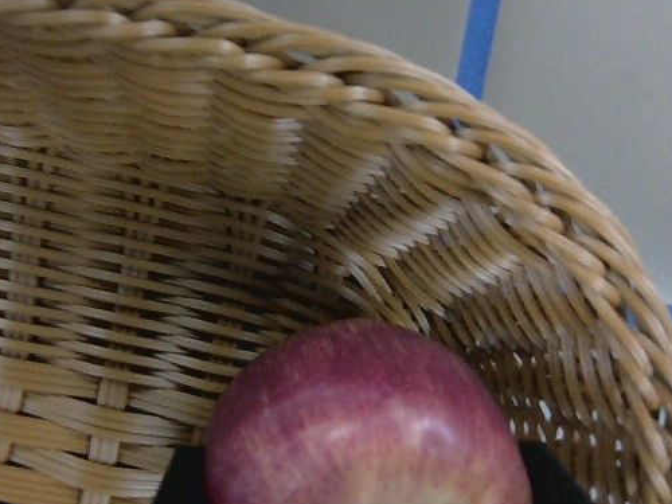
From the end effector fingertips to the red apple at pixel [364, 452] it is 0.04 meters.
